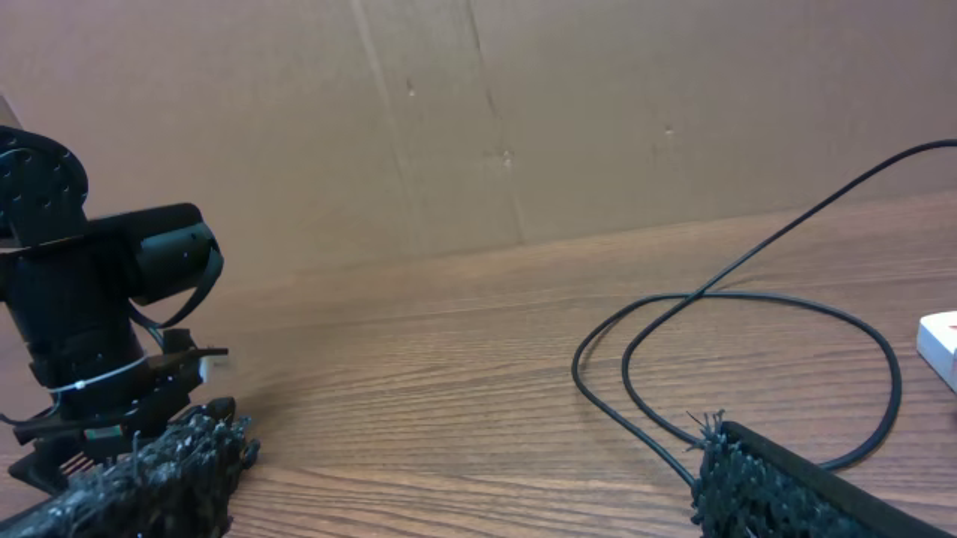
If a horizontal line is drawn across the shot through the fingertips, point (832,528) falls below it.
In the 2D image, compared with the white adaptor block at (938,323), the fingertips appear lower.
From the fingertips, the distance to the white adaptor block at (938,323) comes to 0.350 metres.
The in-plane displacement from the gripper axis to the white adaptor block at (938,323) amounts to 0.285 metres right and 0.084 metres down.
